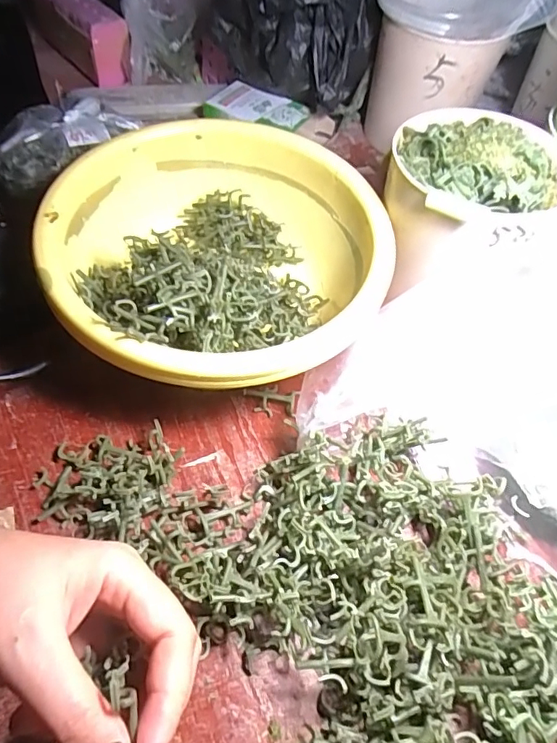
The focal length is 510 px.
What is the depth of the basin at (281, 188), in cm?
36.4
